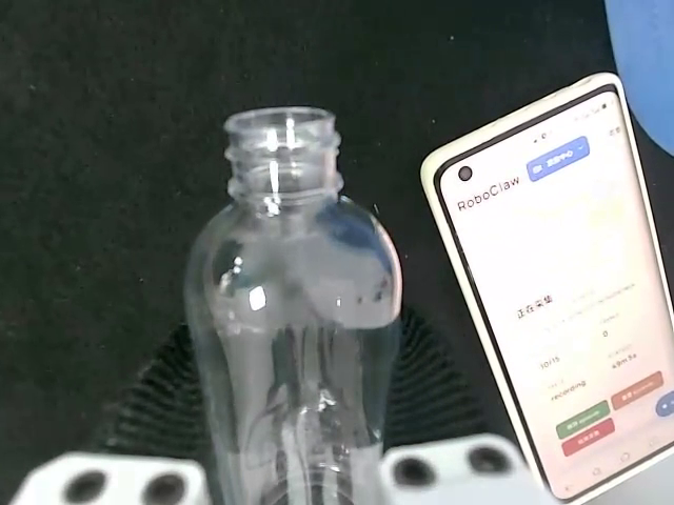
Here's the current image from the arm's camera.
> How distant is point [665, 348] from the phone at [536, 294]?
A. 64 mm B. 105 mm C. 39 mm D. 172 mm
A
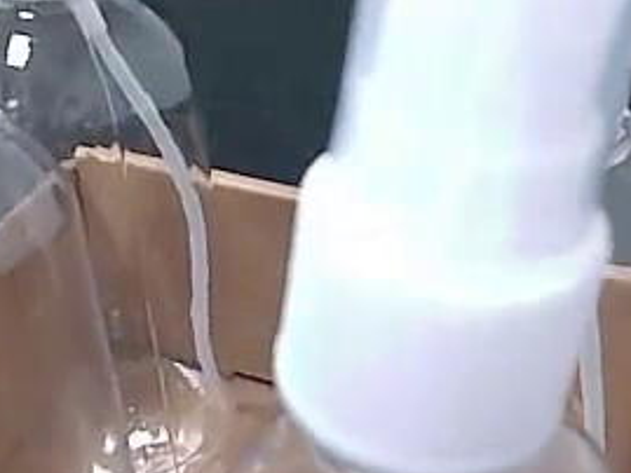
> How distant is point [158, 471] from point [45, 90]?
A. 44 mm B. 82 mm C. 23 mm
B
